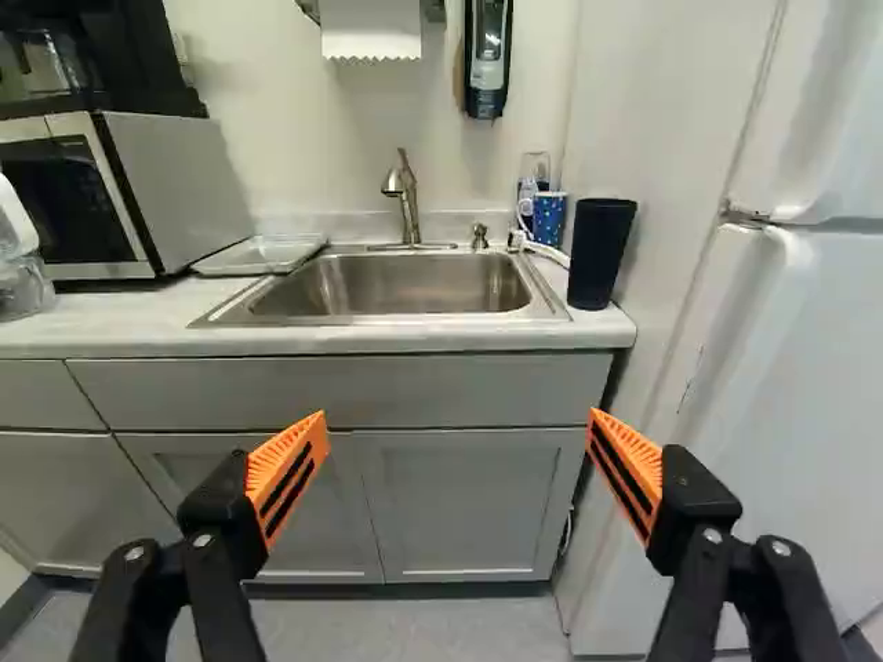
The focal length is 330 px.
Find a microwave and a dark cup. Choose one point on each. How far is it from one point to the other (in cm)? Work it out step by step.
Microwave: at (130, 193), depth ≈ 58.3 cm
Dark cup: at (602, 224), depth ≈ 48.3 cm
Difference in the image plane ≈ 81.7 cm
Depth difference = 58.3 - 48.3 = 10.0 cm
Total distance = √(difference in the image plane² + depth difference²) = √(81.7² + 10.0²) = 82.3 cm
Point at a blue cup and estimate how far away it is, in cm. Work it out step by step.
Pixel: (549, 206)
Edges: (548, 244), (550, 192)
Apparent span = √((550 - 548)² + (244 - 192)²) = 52 px
Actual span ≈ 12.4 cm
Depth = focal length × actual span / apparent span = 330 × 12.4 / 52 = 78.7 cm
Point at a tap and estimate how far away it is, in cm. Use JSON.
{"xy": [400, 185], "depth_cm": 67.5}
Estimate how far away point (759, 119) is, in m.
0.290
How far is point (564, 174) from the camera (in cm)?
85.4
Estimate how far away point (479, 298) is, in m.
0.928
